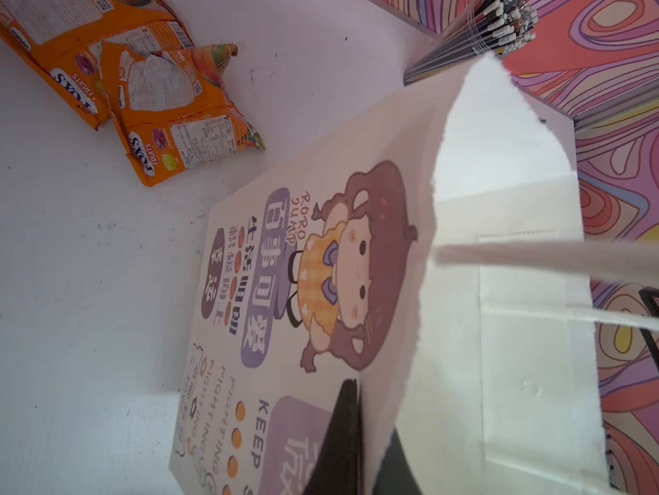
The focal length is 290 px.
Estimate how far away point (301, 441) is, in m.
0.108
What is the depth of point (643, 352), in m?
0.630
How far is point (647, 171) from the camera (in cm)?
67.0
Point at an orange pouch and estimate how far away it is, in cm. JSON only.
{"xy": [181, 126], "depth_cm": 28.9}
